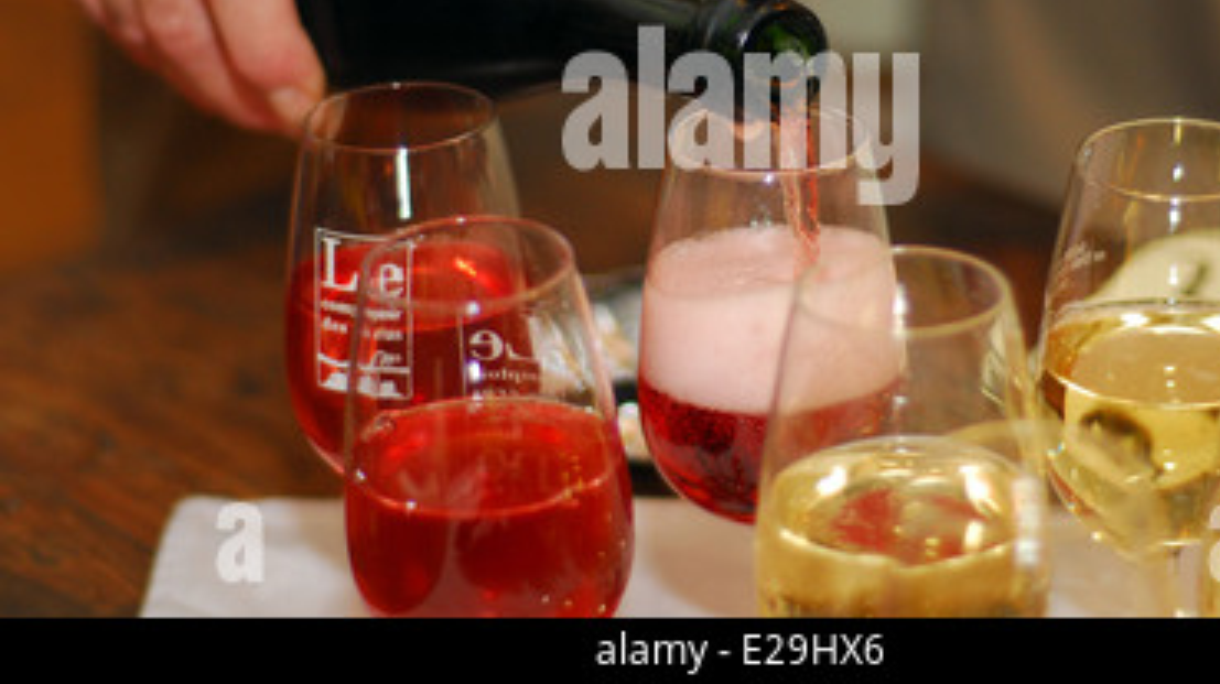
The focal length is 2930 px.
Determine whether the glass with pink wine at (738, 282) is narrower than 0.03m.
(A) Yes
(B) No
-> (B)
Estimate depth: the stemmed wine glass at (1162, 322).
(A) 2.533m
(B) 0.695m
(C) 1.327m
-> (B)
